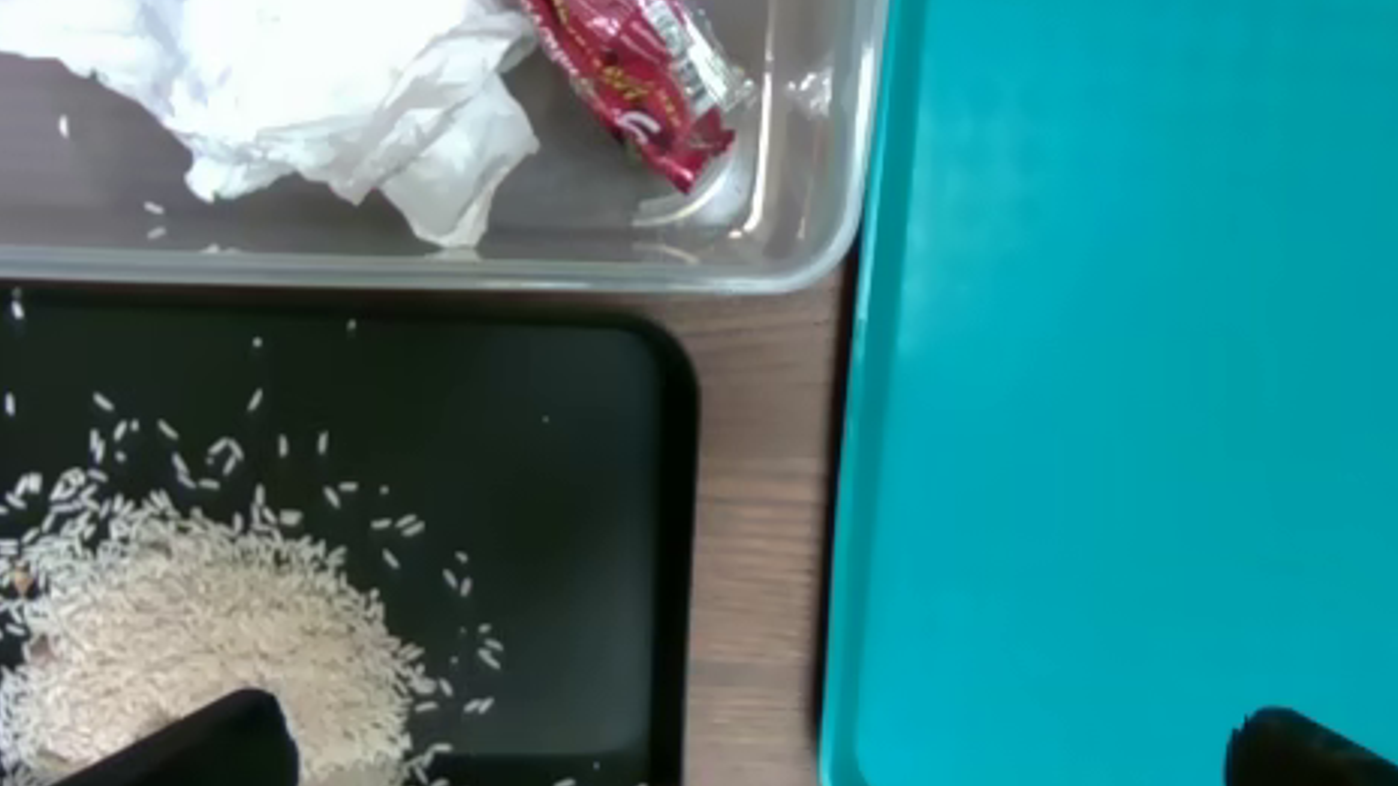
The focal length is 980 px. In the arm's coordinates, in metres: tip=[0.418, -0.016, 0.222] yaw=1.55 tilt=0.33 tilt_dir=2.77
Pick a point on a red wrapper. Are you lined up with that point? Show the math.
Red wrapper: at (646, 64)
Going straight down, the gripper lands at: (680, 406)
Error right in the picture: about -0.010 m
Error up in the picture: about 0.100 m
Picture right, in the arm's axes = (cos(yaw), sin(yaw)) = (cos(1.55), sin(1.55)) = (0.021, 1.000)
Picture up, in the arm's axes = (-sin(yaw), cos(yaw)) = (-1.000, 0.021)
Move = error right * picture right + error up * picture up = -0.010 * (0.021, 1.000) + 0.100 * (-1.000, 0.021) = (-0.100, -0.008) m
New position = tip + move = (0.418, -0.016) + (-0.100, -0.008) = (0.318, -0.024) m
Length of the move = sqrt((-0.100)^2 + (-0.008)^2) = 0.100 m
Lined up (within 0.02 m)? 0.100 >= 0.02, so no
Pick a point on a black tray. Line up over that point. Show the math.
Black tray: at (516, 414)
Going straight down, the gripper lands at: (680, 406)
Error right in the picture: about -0.052 m
Error up in the picture: about -0.002 m
Picture right, in the arm's axes = (cos(yaw), sin(yaw)) = (cos(1.55), sin(1.55)) = (0.021, 1.000)
Picture up, in the arm's axes = (-sin(yaw), cos(yaw)) = (-1.000, 0.021)
Move = error right * picture right + error up * picture up = -0.052 * (0.021, 1.000) + (-0.002) * (-1.000, 0.021) = (0.001, -0.052) m
New position = tip + move = (0.418, -0.016) + (0.001, -0.052) = (0.419, -0.068) m
Length of the move = sqrt(0.001^2 + (-0.052)^2) = 0.052 m
Lined up before the move (within 0.02 m)? 0.052 >= 0.02, so no
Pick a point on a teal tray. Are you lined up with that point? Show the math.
Teal tray: at (1288, 308)
Going straight down, the gripper lands at: (680, 406)
Error right in the picture: about 0.206 m
Error up in the picture: about 0.032 m
Picture right, in the arm's axes = (cos(yaw), sin(yaw)) = (cos(1.55), sin(1.55)) = (0.021, 1.000)
Picture up, in the arm's axes = (-sin(yaw), cos(yaw)) = (-1.000, 0.021)
Move = error right * picture right + error up * picture up = 0.206 * (0.021, 1.000) + 0.032 * (-1.000, 0.021) = (-0.028, 0.207) m
New position = tip + move = (0.418, -0.016) + (-0.028, 0.207) = (0.390, 0.191) m
Length of the move = sqrt((-0.028)^2 + 0.207^2) = 0.209 m
Lined up (within 0.02 m)? 0.209 >= 0.02, so no
